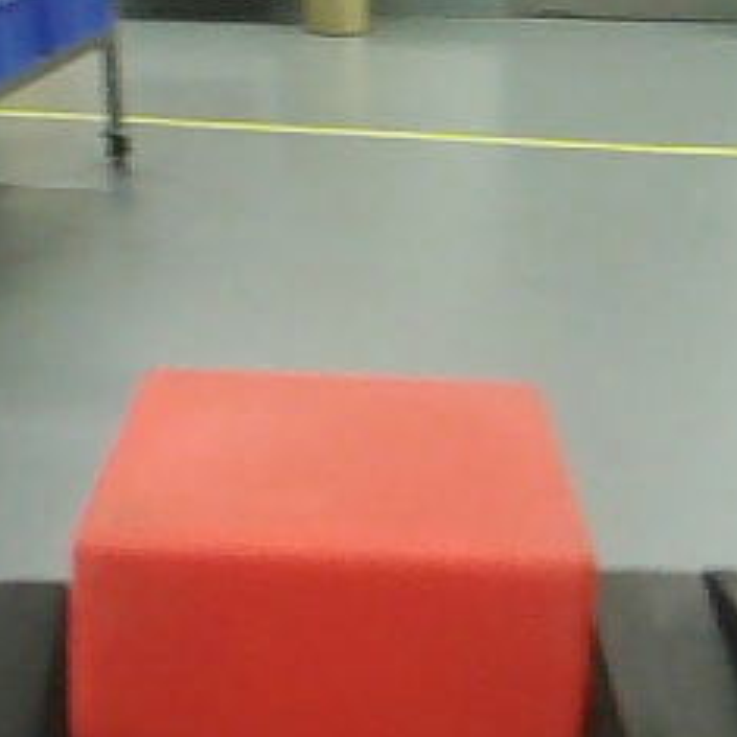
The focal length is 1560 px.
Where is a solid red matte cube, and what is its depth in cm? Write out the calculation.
Position in the image: (337, 581)
Endpoints: (70, 668), (584, 695)
Apparent size = √((584 - 70)² + (695 - 668)²) = 515 px
Real size ≈ 3.4 cm
Distance from the camera = focal length × real size / apparent size = 1560 × 3.4 / 515 = 10.3 cm
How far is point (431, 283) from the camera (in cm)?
292.1
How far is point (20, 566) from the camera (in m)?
2.022
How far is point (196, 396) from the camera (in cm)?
11.9
